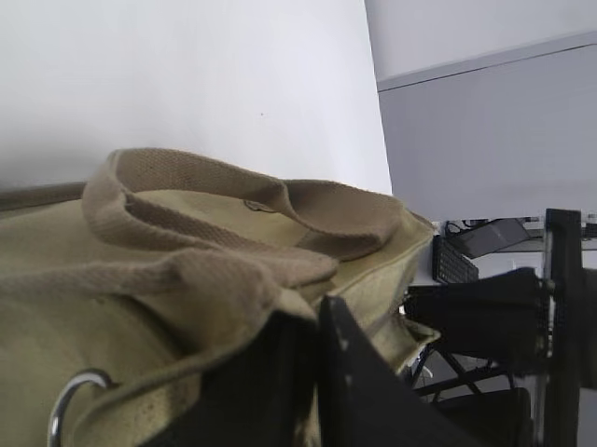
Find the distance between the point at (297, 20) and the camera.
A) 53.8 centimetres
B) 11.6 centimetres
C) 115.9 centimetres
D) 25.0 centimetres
A

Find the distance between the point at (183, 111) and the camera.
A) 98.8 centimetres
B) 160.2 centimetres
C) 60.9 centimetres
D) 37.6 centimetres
D

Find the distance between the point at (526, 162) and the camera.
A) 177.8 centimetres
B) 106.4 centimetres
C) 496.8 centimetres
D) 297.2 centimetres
B

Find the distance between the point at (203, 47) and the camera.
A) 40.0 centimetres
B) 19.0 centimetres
A

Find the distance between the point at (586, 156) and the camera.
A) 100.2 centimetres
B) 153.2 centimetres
A

